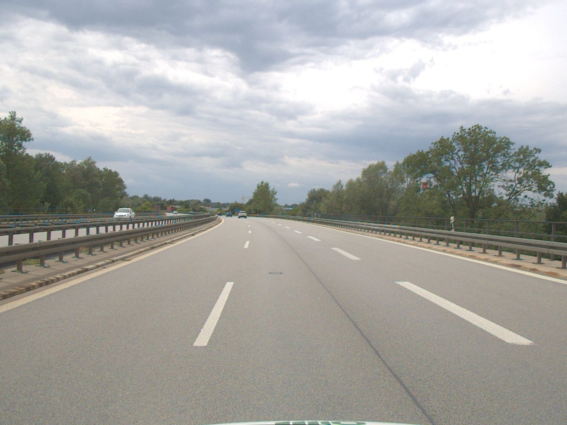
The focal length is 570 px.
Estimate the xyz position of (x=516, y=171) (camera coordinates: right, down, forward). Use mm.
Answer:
(26183, -4366, 63850)

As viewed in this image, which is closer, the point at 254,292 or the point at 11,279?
the point at 254,292

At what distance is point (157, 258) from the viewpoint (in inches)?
739

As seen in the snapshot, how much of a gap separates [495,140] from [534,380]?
219ft

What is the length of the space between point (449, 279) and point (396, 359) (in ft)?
23.6

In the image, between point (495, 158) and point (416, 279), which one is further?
point (495, 158)

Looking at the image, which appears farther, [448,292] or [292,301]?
[448,292]

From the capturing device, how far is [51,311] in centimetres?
875

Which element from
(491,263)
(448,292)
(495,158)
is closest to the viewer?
(448,292)

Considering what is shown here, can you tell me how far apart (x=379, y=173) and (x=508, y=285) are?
66279 millimetres

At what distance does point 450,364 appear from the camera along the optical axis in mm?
5587

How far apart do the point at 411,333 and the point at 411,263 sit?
960 cm

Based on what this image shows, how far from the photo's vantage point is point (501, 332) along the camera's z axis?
702 cm

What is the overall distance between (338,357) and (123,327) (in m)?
3.01

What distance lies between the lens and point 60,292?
427 inches

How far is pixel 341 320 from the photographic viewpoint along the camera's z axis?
25.9 feet

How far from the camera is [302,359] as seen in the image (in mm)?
5975

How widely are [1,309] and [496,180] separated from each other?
6145cm

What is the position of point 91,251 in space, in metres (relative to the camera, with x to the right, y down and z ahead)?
(-6.08, 1.18, 18.26)

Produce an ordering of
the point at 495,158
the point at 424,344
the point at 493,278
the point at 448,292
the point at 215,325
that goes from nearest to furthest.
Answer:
1. the point at 424,344
2. the point at 215,325
3. the point at 448,292
4. the point at 493,278
5. the point at 495,158

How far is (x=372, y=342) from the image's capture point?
6.61 metres

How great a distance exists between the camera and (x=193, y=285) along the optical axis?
11.7m

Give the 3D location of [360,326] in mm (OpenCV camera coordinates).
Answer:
(1014, 1432, 7516)
